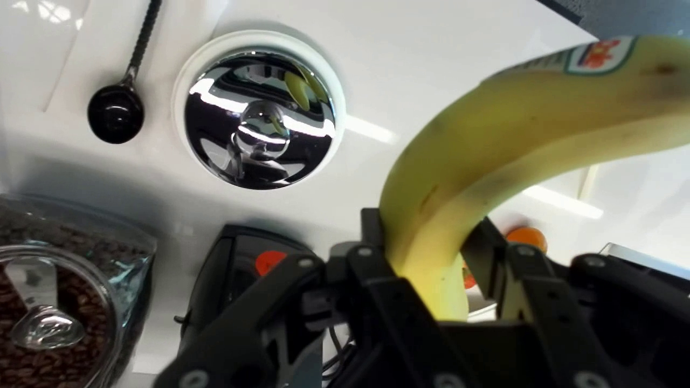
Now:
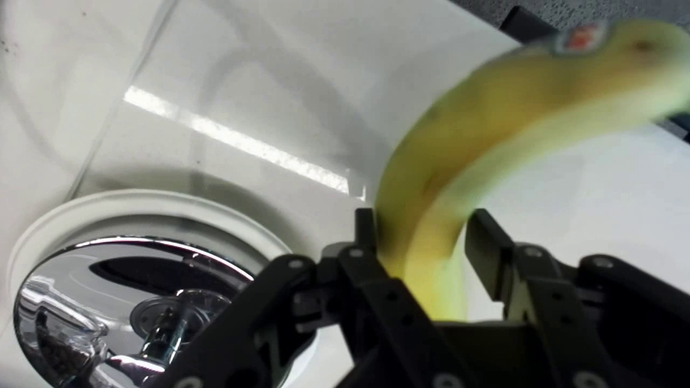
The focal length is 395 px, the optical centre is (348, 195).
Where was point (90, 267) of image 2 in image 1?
[225, 78]
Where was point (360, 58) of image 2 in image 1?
out of view
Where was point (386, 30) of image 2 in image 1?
out of view
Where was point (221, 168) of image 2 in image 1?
[288, 20]
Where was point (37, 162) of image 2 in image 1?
[191, 20]
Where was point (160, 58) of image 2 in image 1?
out of view
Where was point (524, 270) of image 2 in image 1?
on the gripper
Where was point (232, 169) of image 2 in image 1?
[294, 20]
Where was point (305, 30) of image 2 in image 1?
out of view
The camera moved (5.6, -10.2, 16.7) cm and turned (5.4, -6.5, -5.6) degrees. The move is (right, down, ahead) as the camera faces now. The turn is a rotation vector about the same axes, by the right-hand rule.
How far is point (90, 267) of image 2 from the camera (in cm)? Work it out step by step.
Same point in image 1: (225, 78)
Lens distortion: small
Without the rotation = (225, 78) rotated by (-5.4, 6.5, 5.6) degrees = (284, 111)
Shift in x = 284 − 90 = 194 px
Pixels from centre = 284 − 348 = -64 px
Depth = (focal length × move right − pixels from centre × move ahead) / shift = (395 × 5.6 − (-64) × 16.7) / 194 = (2212 − (-1068.8)) / 194 = 3280.8 / 194 = 16.9 cm
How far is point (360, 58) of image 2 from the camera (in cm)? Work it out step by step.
Same point in image 1: out of view, so can't triangulate
Depth ≈ 15.2 cm
